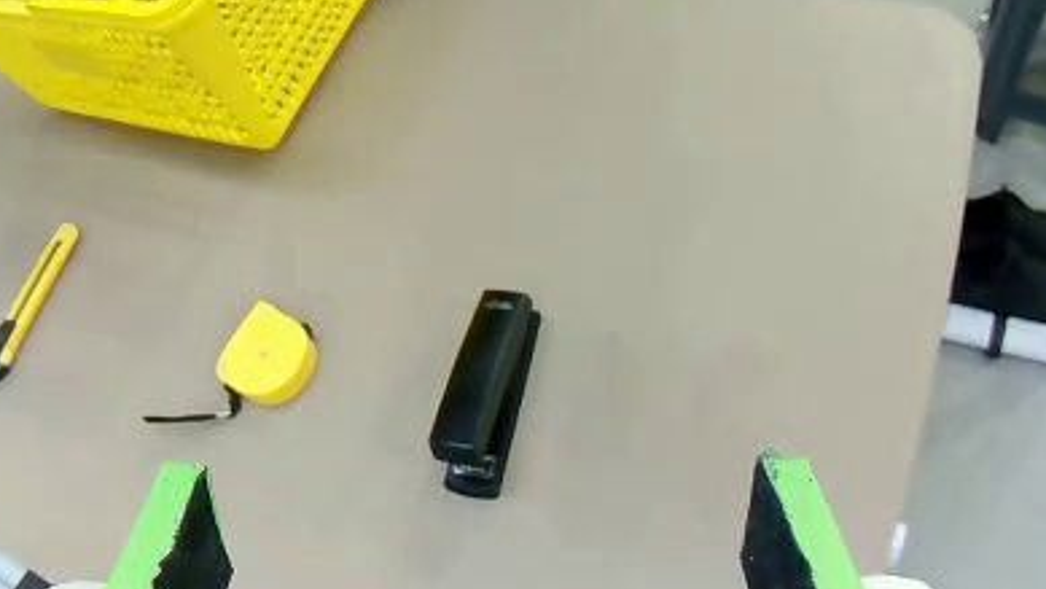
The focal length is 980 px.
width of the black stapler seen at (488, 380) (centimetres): 3.9
